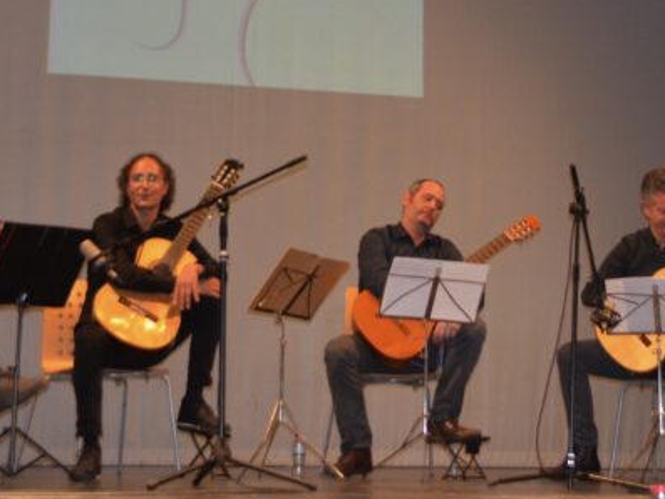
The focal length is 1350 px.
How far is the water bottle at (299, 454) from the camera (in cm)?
587.7
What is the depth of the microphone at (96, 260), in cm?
484.8
